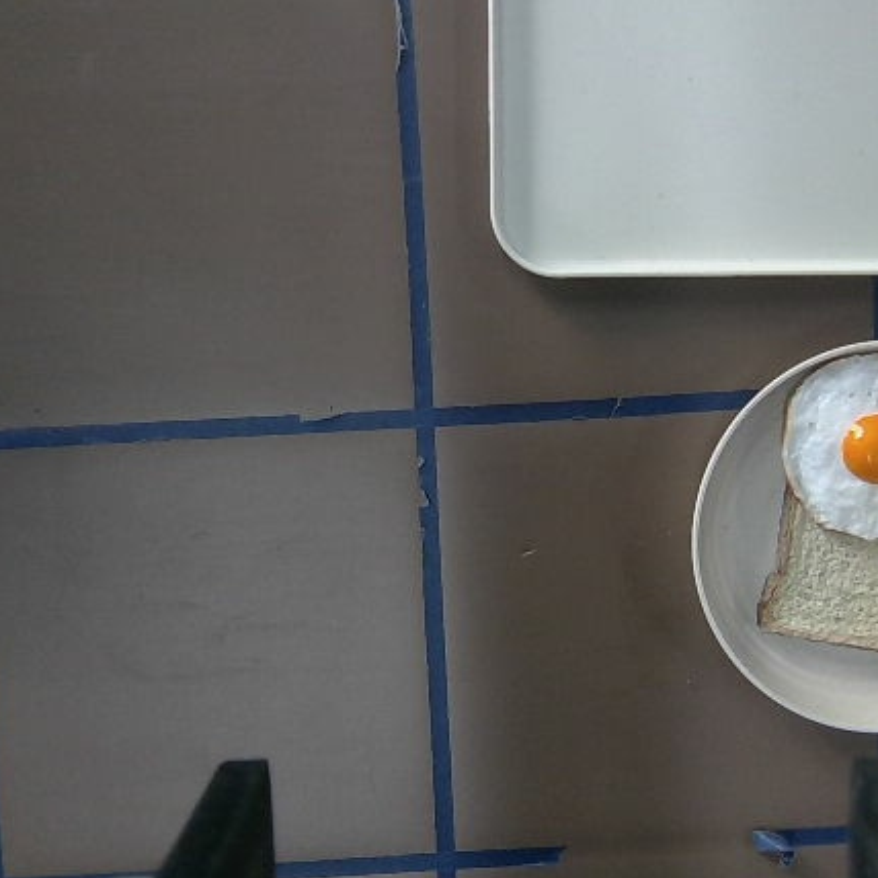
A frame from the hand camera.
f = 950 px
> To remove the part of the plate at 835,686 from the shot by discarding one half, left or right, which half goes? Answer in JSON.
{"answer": "right"}
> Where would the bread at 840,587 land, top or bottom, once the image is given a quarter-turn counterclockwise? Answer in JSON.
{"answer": "top"}
